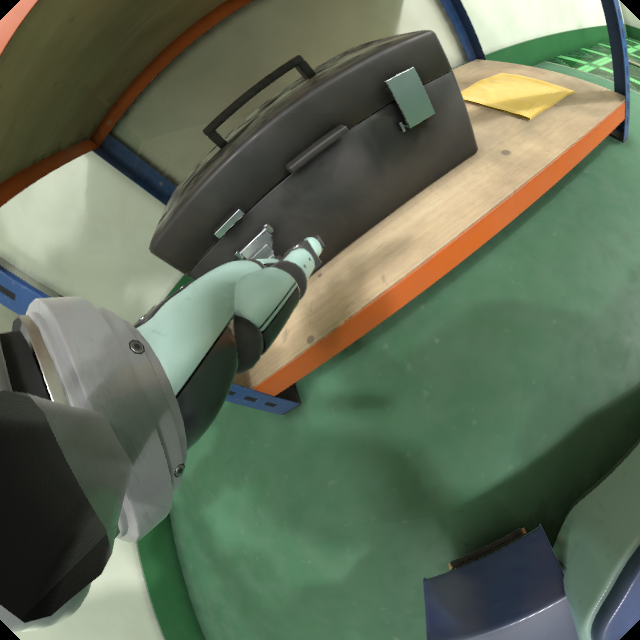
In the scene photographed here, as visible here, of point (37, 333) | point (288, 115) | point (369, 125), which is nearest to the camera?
point (37, 333)

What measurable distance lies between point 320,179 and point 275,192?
4.8cm

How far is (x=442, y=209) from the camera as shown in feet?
0.861

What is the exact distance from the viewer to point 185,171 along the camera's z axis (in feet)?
1.541

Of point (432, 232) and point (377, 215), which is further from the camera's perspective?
point (377, 215)

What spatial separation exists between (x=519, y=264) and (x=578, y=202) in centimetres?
17.5

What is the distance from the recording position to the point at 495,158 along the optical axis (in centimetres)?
24.3

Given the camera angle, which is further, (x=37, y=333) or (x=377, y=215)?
(x=377, y=215)

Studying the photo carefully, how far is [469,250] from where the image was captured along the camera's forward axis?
10.20 inches

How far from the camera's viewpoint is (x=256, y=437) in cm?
40.6

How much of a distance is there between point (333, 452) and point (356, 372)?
0.115 m

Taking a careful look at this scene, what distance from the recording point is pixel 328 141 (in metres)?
0.203

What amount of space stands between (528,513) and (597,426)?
0.117 metres

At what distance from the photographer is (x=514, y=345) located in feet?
0.814

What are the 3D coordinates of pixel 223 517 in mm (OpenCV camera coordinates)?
(-177, 361, 366)

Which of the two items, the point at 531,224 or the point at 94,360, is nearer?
the point at 94,360

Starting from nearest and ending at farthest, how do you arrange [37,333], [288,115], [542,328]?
[37,333], [288,115], [542,328]

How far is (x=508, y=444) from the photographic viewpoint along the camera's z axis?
20.9 cm

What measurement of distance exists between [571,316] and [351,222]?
295 mm

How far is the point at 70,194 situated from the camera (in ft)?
1.208

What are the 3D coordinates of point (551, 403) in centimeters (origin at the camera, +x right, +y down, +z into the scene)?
(24.9, 9.0, 19.6)

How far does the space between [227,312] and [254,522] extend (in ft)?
1.377

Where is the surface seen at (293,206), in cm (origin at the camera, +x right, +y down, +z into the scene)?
(-2.8, -11.8, 25.7)
